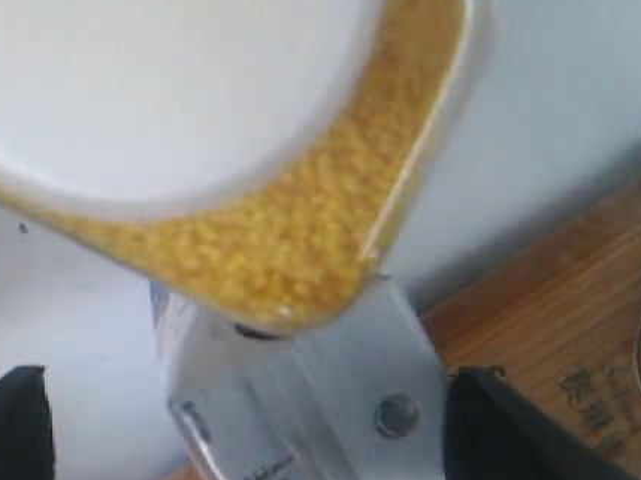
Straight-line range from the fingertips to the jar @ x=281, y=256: 4.6 cm.
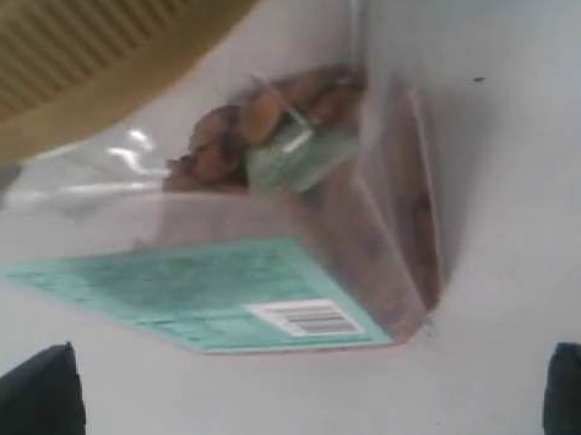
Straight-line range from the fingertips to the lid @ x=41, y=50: 8.1 cm.
